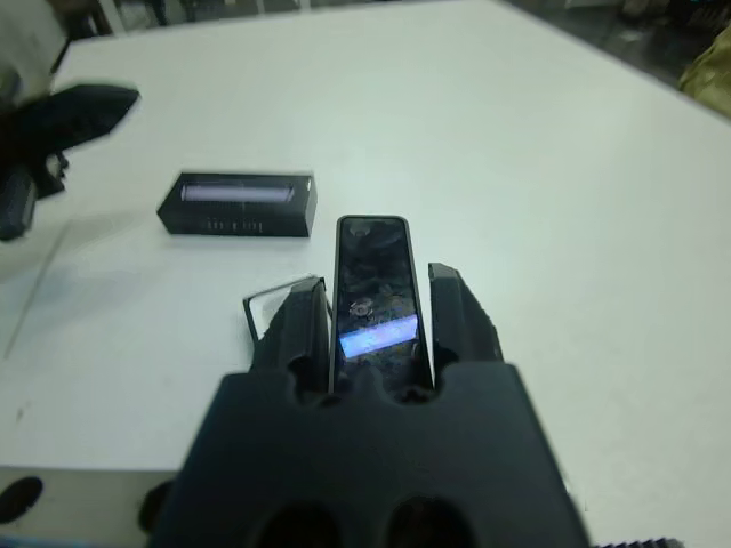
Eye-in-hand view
1. So how far away from us is pixel 102,67 in this picture? Answer in cm.
47.1
2. Is pixel 573,145 at a shallower depth than pixel 682,429? Write 1 for yes and 0 for no.
0
3. Pick the farther one: pixel 56,129 or pixel 491,128.
pixel 491,128
4. Depth ordering question: pixel 575,162 in front of pixel 59,301 relative to the camera? Write 1 for yes and 0 for no.
0
5. In three-dimensional space, how far apart are pixel 56,129 and pixel 575,162? Answer in cm.
42.3
